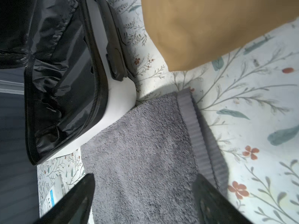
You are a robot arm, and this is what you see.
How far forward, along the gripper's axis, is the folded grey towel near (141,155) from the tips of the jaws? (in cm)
9.0
